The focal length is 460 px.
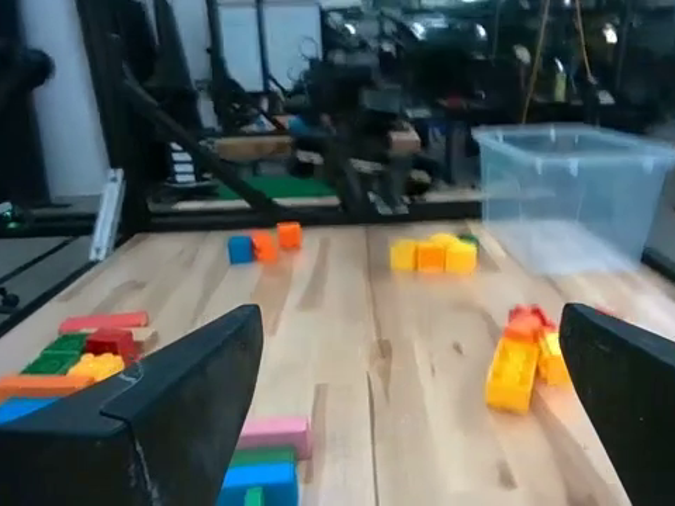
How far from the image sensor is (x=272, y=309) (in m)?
0.51

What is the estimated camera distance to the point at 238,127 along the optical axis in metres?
2.10

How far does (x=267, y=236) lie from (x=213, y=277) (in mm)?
92

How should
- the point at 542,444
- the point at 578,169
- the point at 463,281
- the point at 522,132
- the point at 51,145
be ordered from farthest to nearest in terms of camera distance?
the point at 51,145 > the point at 522,132 > the point at 463,281 > the point at 578,169 > the point at 542,444

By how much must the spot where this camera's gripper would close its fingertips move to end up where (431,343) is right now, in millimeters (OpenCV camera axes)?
(68, 67, 318)

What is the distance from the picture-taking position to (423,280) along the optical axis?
0.55 meters

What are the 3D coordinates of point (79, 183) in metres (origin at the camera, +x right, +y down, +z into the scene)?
(-2.220, -0.603, 4.145)

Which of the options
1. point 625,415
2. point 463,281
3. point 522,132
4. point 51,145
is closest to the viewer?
point 625,415

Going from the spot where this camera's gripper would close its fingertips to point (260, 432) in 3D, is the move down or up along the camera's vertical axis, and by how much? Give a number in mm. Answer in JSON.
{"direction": "down", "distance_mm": 98}

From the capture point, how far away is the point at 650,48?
12.889ft

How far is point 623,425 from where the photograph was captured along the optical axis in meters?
0.08

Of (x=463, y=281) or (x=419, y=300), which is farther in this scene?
(x=463, y=281)

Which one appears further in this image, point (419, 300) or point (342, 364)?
point (419, 300)

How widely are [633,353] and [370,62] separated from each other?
0.55 meters

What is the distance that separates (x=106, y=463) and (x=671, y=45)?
529.0 centimetres

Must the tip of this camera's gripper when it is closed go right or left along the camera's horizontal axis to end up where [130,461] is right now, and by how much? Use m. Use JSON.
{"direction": "left", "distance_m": 0.047}

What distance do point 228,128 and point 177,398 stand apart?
2.16 metres

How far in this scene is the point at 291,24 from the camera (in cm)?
290.2

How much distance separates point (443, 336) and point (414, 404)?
0.334 feet

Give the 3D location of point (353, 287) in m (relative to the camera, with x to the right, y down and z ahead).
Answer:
(0.020, 0.041, 0.546)

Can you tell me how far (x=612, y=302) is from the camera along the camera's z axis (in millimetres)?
470

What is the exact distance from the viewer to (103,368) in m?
0.39

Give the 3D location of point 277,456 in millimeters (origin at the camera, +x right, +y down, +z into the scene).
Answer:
(-37, 127, 291)

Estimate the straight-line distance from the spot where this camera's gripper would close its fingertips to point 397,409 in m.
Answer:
0.26

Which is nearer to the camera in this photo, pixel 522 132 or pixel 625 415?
pixel 625 415

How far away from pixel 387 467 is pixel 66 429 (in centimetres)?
27.6

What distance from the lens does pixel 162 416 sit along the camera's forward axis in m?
0.07
